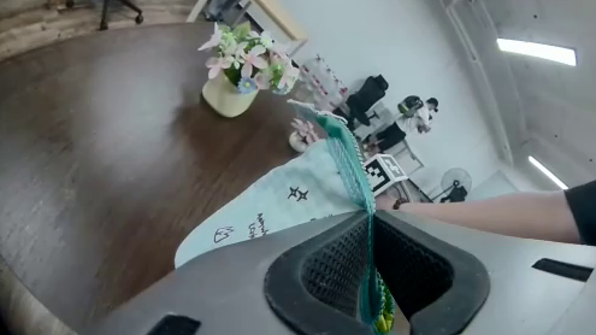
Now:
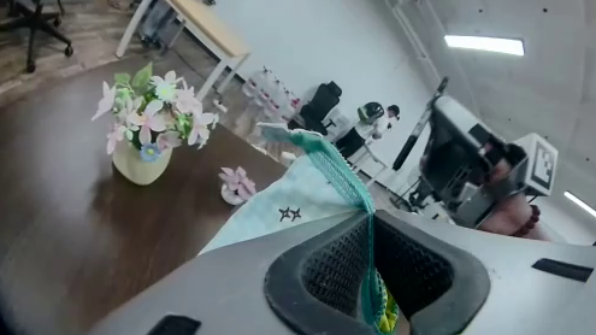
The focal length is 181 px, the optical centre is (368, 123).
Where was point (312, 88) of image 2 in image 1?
[360, 79]
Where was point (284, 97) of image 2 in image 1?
[334, 84]
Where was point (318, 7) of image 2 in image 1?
[373, 2]
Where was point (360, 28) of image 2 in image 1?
[412, 25]
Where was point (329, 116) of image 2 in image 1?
[373, 108]
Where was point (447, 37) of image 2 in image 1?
[499, 41]
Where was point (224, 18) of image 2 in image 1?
[285, 5]
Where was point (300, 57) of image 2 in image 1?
[352, 48]
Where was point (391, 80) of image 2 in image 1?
[440, 78]
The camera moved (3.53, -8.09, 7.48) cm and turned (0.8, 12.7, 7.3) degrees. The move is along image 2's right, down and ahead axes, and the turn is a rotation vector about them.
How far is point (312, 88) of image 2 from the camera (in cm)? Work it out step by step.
Match in image 1: (360, 79)
Lens distortion: small
With the camera's turn undone = (360, 79) rotated by (-0.8, -12.7, -7.3) degrees = (313, 84)
Parallax in y = 84 - 88 = -4 px, too small to triangulate
Estimated depth ≈ 338.1 cm
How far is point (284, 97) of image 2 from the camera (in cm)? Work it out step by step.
Match in image 1: (334, 84)
Lens distortion: small
With the camera's turn undone = (334, 84) rotated by (-0.8, -12.7, -7.3) degrees = (285, 92)
Parallax in y = 92 - 97 = -5 px, too small to triangulate
Estimated depth ≈ 278.1 cm
